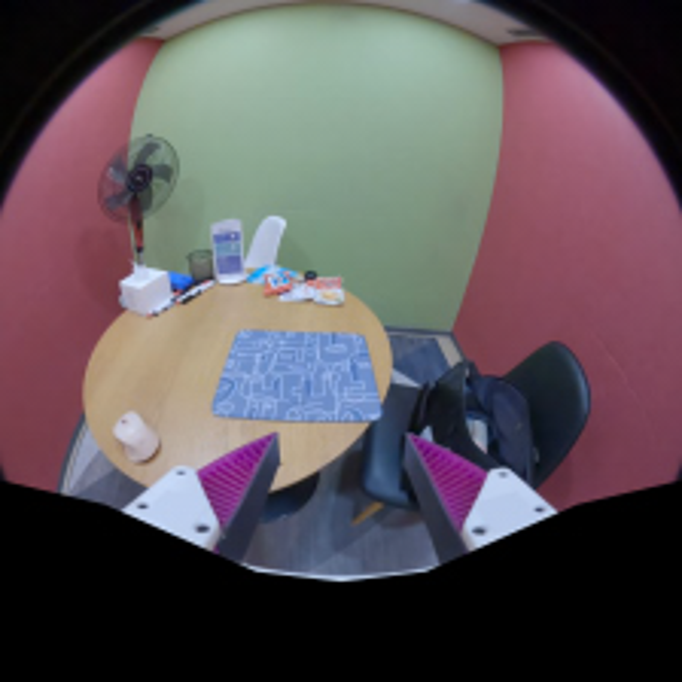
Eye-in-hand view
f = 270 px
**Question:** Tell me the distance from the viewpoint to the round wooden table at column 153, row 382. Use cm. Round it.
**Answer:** The depth is 44 centimeters.

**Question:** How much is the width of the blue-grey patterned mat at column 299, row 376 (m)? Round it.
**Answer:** The blue-grey patterned mat at column 299, row 376: about 0.30 meters.

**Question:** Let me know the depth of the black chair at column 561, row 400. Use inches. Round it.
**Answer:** It's about 20 inches away.

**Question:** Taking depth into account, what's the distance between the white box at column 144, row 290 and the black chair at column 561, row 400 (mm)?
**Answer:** The distance is about 1172 millimeters.

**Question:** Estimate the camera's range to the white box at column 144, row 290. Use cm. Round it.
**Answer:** About 58 centimeters.

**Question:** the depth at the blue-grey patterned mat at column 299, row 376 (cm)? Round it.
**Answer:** 51 centimeters.

